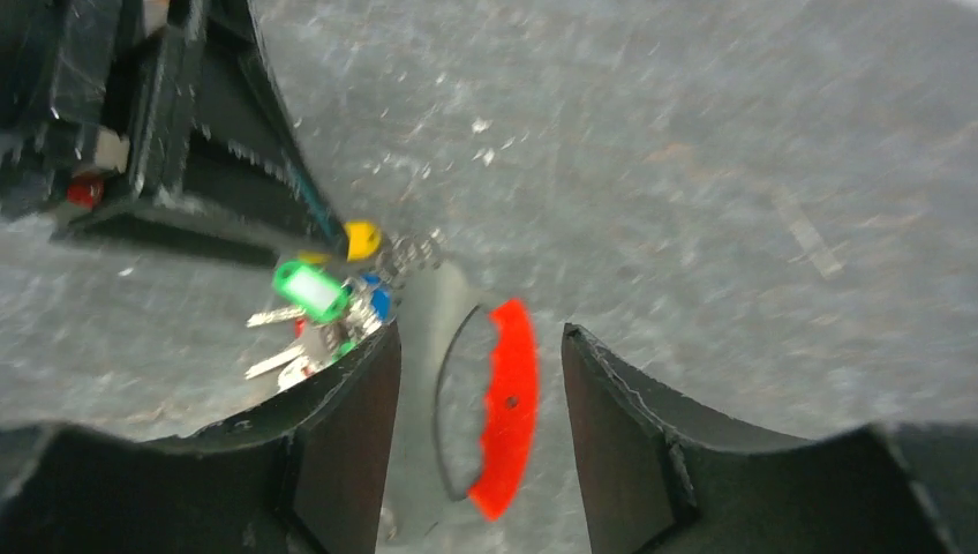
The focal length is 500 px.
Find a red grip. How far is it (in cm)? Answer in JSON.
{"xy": [514, 386], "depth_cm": 27.9}
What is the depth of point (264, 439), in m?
0.068
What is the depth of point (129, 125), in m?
0.137
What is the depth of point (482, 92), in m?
0.345
